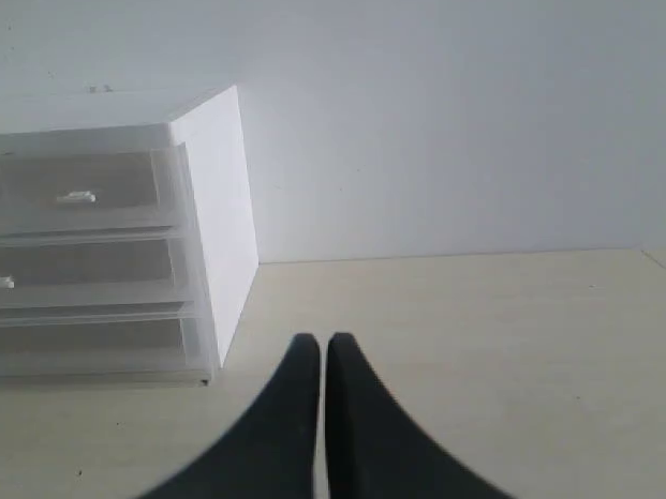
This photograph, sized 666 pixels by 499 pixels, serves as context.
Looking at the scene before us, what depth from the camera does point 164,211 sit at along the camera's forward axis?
0.433 meters

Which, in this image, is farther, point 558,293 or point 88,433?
point 558,293

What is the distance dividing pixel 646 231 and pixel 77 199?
2.124ft

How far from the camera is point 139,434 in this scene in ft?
1.414

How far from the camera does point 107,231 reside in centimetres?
44.1

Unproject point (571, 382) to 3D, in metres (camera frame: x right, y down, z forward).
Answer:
(0.197, 0.110, 0.447)

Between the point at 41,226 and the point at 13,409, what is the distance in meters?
0.167

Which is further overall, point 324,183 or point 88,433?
point 324,183

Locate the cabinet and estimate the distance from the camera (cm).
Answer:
(213, 207), 49.1 cm

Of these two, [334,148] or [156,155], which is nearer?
[156,155]

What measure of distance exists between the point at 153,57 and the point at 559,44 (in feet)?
1.482

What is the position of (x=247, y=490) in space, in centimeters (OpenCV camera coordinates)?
(-1.0, 2.7, 6.2)

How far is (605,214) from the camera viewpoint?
2.178 feet

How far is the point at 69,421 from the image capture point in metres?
0.453

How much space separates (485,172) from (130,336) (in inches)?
17.23

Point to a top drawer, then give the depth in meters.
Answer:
[79,192], 0.428 meters

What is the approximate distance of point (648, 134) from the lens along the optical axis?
24.38 inches

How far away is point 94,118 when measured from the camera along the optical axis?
43.2 centimetres

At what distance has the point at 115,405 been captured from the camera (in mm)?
468
